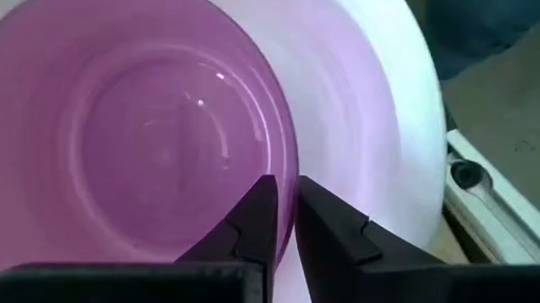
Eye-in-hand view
### If the end effector travels 7 centimetres straight along where it's pointed, does it stop short of the purple bowl seen at (123, 132)? True or false?
False.

### how far left or right do the fingers have to go to be in line with the purple bowl seen at (123, 132)
In cm, please.
Left by 6.3 centimetres.

### My hand camera: how far up or down to the purple bowl seen at (123, 132) from my aim (cm)?
Up by 0.8 centimetres.

